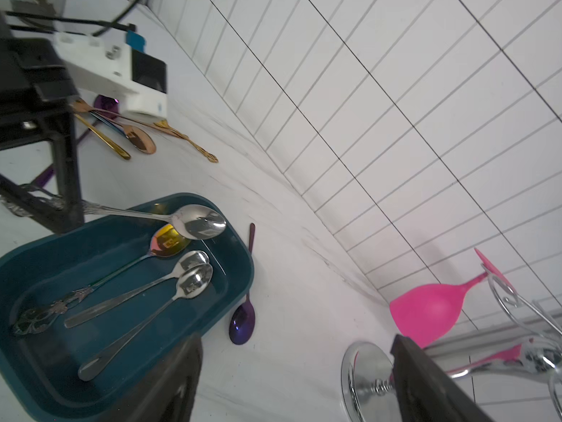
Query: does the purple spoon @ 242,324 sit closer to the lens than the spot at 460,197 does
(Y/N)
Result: Y
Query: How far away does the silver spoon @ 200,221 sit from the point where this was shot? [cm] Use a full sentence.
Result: Measured from the camera, the silver spoon @ 200,221 is 31.4 centimeters away.
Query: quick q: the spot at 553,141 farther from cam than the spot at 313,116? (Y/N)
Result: N
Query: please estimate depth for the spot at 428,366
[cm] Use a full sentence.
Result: The camera depth at the spot at 428,366 is 7.4 centimeters.
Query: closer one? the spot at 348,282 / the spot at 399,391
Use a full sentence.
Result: Of the two, the spot at 348,282 and the spot at 399,391, the one nearest the camera is the spot at 399,391.
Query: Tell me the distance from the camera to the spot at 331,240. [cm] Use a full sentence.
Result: The spot at 331,240 lies at roughly 61.7 centimeters from the camera.
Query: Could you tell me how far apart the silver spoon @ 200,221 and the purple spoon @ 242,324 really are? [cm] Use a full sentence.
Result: Taking depth into account, the silver spoon @ 200,221 and the purple spoon @ 242,324 are 15.6 centimeters apart.
